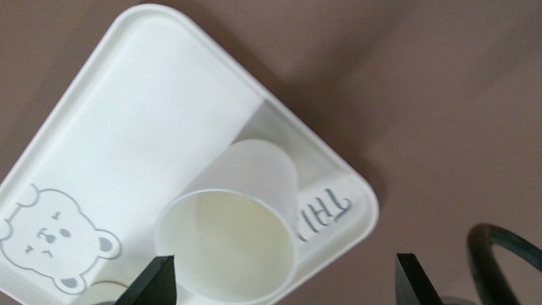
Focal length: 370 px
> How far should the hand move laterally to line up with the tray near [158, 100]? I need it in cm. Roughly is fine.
9 cm to the left
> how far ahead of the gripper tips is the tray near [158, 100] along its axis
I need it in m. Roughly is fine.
0.10 m
